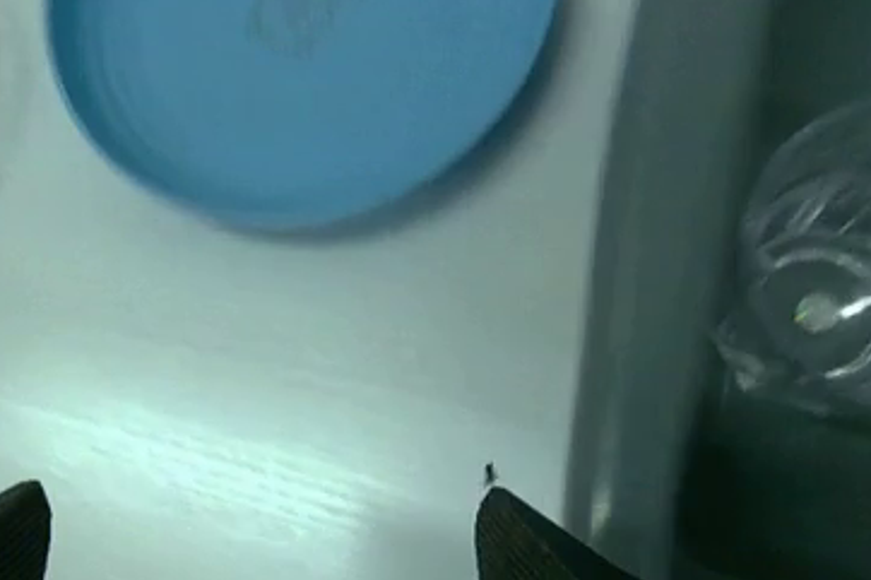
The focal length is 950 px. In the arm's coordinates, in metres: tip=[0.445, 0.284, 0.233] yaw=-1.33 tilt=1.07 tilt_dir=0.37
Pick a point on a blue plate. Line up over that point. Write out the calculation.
Blue plate: at (304, 6)
Where the gripper would land: (420, 538)
Offset right in the picture ≈ -0.043 m
Offset up in the picture ≈ 0.220 m
Picture right, in the arm's axes = (cos(yaw), sin(yaw)) = (cos(-1.33), sin(-1.33)) = (0.238, -0.971)
Picture up, in the arm's axes = (-sin(yaw), cos(yaw)) = (0.971, 0.238)
Move = offset right · picture right + offset up · picture up = -0.043 · (0.238, -0.971) + 0.220 · (0.971, 0.238) = (0.203, 0.094) m
New position = tip + move = (0.445, 0.284) + (0.203, 0.094) = (0.648, 0.378) m
Distance to move = √(0.203² + 0.094²) = 0.224 m
Lined up to begin with (within 0.02 m)? 0.224 ≥ 0.02, so no
